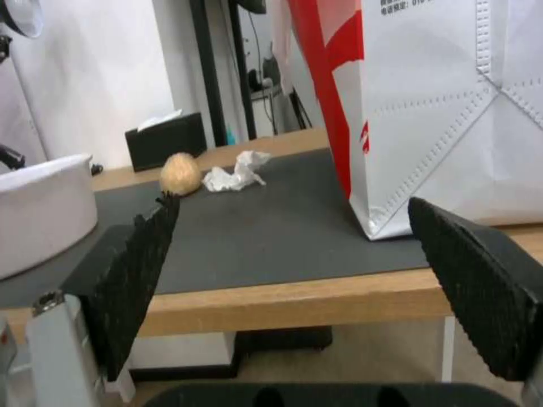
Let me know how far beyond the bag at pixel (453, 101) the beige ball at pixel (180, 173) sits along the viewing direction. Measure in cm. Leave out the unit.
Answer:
28.6
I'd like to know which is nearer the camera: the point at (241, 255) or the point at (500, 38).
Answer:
point at (500, 38)
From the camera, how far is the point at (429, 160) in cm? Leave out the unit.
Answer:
24.6
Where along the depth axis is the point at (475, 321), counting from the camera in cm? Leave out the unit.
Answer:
8.6
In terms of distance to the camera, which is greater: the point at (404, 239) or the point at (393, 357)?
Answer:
point at (393, 357)
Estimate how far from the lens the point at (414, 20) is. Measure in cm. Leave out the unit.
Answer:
22.9
